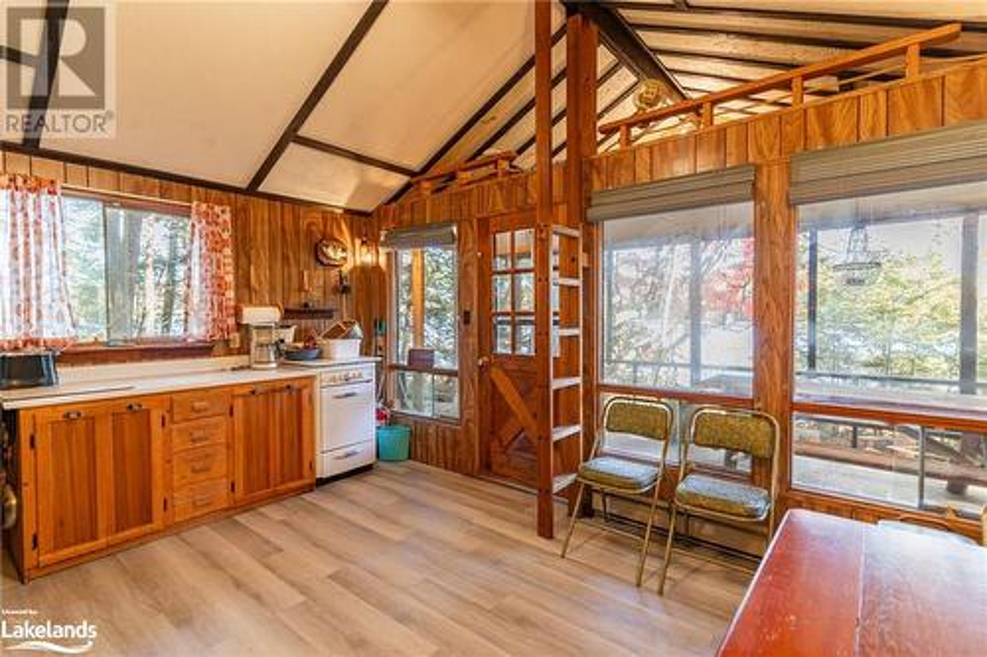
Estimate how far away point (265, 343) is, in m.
3.883
